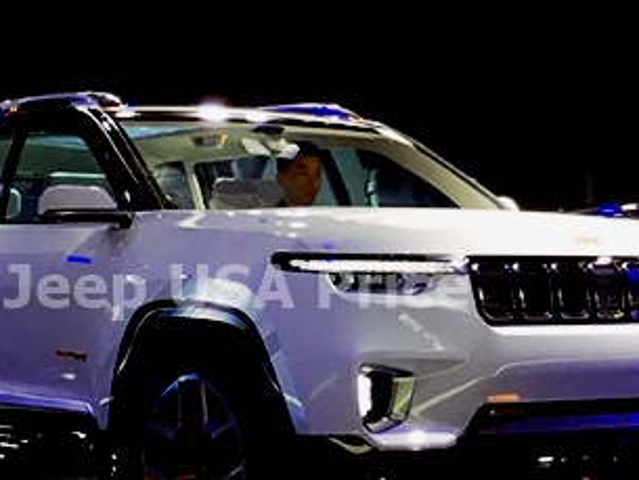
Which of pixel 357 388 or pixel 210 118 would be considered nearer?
pixel 357 388

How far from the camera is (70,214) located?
681cm

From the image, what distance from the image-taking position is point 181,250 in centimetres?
655

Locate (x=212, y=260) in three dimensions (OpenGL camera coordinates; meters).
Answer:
(-0.38, -0.07, -6.37)

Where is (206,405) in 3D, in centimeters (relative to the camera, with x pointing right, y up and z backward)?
(-41, -60, -647)

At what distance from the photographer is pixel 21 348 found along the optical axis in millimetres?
7398

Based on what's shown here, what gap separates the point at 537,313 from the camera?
6.26 metres

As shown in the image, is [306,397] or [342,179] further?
[342,179]

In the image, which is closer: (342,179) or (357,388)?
(357,388)

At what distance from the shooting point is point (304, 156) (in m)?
8.15

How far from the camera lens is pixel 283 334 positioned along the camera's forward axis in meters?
6.01

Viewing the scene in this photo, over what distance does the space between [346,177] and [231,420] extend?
2352mm

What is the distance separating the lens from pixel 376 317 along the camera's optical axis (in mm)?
5889

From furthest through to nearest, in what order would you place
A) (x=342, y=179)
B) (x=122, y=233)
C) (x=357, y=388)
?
(x=342, y=179)
(x=122, y=233)
(x=357, y=388)

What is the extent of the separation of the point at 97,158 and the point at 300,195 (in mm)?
1164

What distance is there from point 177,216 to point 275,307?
0.81 m

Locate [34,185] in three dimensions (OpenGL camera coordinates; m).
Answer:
(-1.31, 0.25, -8.15)

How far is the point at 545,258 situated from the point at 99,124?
2104mm

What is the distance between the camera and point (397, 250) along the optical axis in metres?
6.00

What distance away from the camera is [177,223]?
262 inches

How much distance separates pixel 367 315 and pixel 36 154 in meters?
2.69

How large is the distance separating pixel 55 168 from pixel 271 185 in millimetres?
1442

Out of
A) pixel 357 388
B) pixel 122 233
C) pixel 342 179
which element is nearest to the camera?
pixel 357 388
